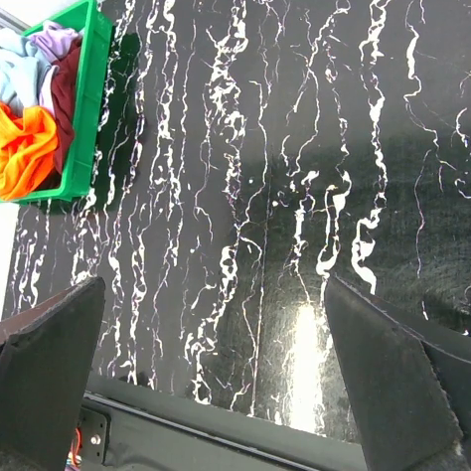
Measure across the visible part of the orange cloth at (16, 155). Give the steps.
True size ~ 13.9 cm
Edge pixels: (14, 198), (18, 117)
Apparent size = sqrt((18 - 14)**2 + (198 - 117)**2) = 81 px
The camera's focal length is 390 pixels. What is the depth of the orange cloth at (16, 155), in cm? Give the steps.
Depth = focal length * true size / apparent size = 390 * 13.9 / 81 = 66.9 cm
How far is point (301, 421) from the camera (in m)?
0.42
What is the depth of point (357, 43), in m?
0.46
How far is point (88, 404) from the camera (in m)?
0.60
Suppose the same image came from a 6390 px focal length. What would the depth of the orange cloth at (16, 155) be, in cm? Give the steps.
Depth = focal length * true size / apparent size = 6390 * 13.9 / 81 = 1096.6 cm
